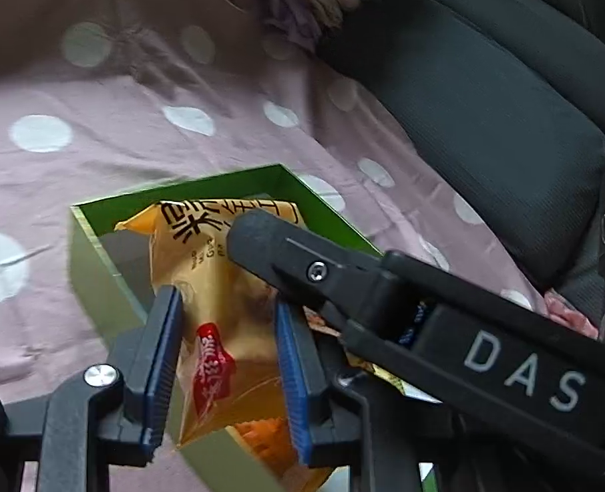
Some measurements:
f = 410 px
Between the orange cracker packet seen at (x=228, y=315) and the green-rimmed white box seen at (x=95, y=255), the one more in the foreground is the orange cracker packet.
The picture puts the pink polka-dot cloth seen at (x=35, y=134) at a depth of 33.8 cm.
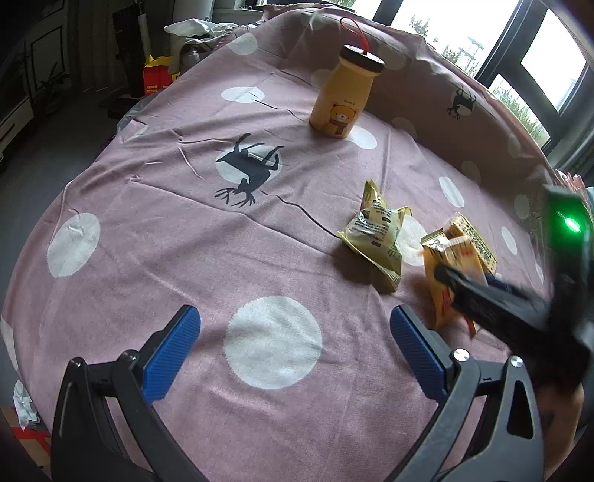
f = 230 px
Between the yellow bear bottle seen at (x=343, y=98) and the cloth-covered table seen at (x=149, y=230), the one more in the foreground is the cloth-covered table.
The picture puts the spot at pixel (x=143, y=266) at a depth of 14.2 cm.
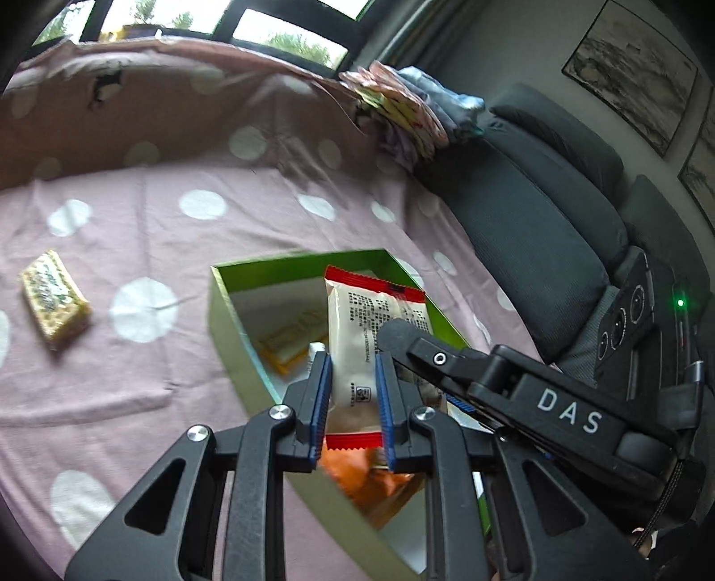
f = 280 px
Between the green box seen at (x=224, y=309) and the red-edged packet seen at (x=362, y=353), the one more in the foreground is the red-edged packet.
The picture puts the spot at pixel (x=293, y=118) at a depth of 44.7 cm.
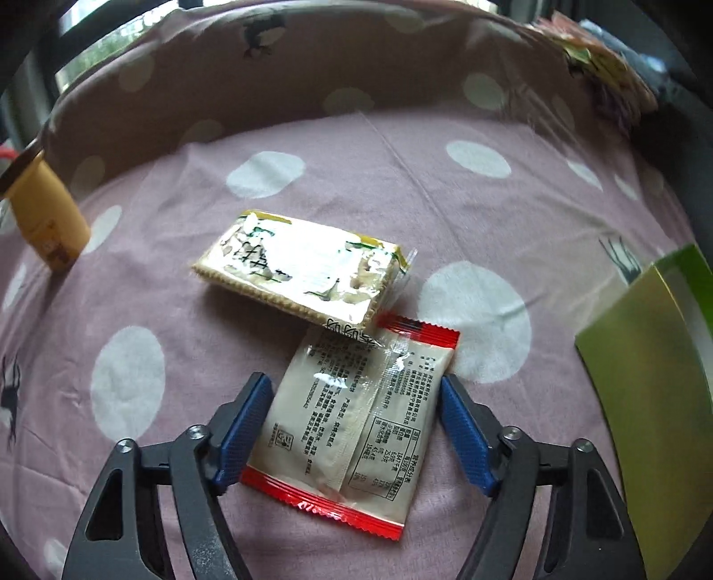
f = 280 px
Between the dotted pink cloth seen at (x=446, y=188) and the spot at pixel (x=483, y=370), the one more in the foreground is the spot at pixel (x=483, y=370).
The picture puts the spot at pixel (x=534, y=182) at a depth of 20.4 cm.
